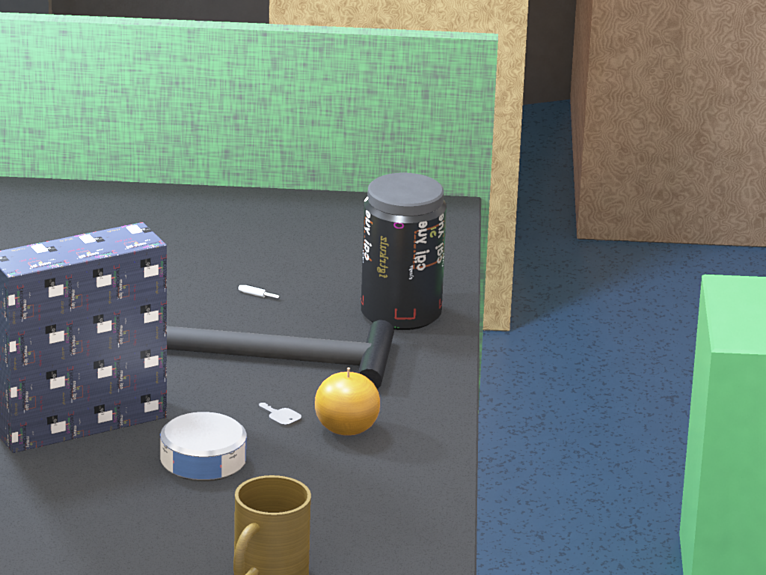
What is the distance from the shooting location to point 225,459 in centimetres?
312.4

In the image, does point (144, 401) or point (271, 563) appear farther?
point (144, 401)

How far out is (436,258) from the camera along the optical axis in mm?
3401

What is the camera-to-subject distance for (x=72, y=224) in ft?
11.918

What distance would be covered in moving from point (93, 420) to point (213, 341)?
204 millimetres

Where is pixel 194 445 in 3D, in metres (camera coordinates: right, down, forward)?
(-0.185, 0.155, 3.124)

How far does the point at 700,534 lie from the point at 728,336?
299mm

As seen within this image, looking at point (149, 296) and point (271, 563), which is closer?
point (271, 563)

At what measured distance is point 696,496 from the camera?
4.516 metres

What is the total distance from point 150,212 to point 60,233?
11.6cm

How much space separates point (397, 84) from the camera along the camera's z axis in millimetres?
3670

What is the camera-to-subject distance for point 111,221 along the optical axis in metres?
3.641

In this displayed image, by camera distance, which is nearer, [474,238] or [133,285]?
[133,285]

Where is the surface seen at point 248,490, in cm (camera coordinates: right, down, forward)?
(-12.5, 19.0, 297.0)

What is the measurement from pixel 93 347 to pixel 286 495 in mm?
299

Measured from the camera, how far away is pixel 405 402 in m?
3.287

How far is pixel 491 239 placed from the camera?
526.2cm
